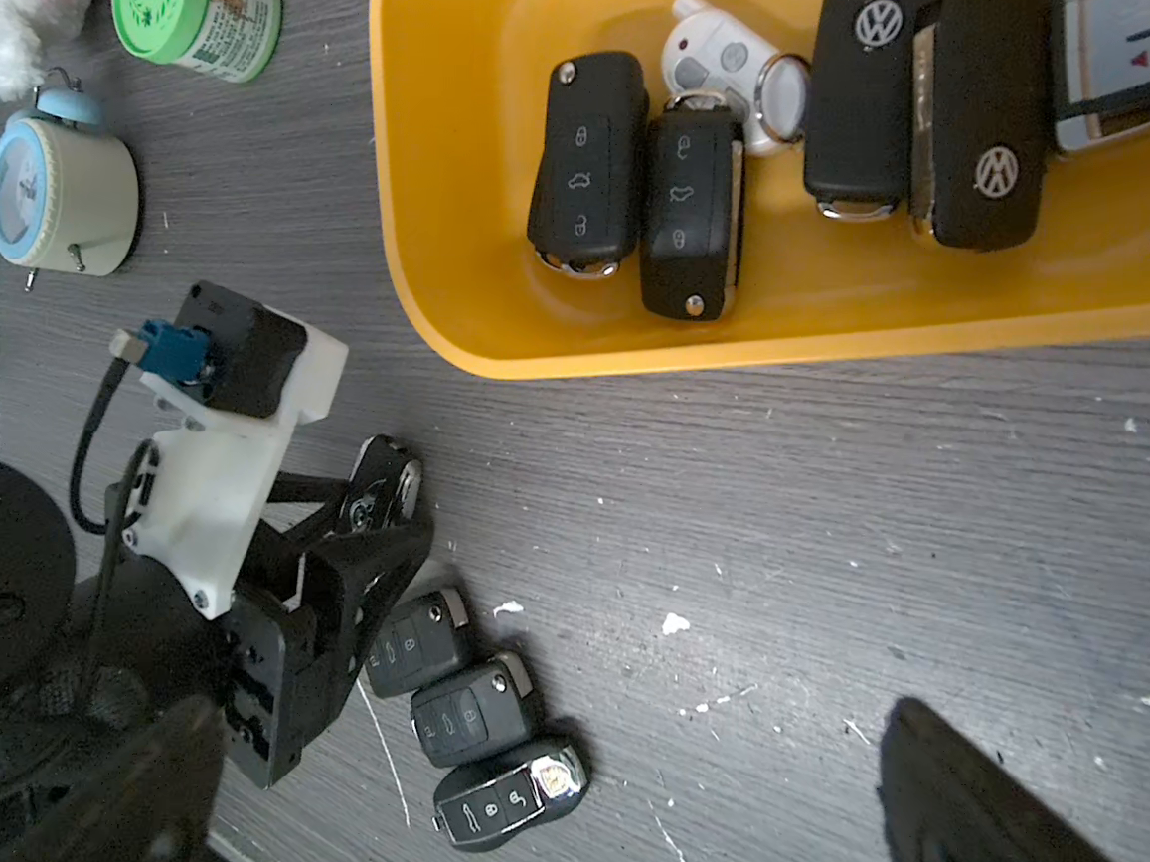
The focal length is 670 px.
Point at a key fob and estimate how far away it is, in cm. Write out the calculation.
Position in the image: (581, 225)
Endpoints: (541, 160), (639, 167)
Apparent span = √((639 − 541)² + (167 − 160)²) = 98 px
Real span ≈ 3.4 cm
Distance from the camera = focal length × real span / apparent span = 670 × 3.4 / 98 = 23.2 cm
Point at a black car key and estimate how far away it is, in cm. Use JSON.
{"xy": [475, 713], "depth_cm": 28.2}
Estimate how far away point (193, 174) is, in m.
0.412
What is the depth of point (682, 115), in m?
0.216
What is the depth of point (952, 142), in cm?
17.5
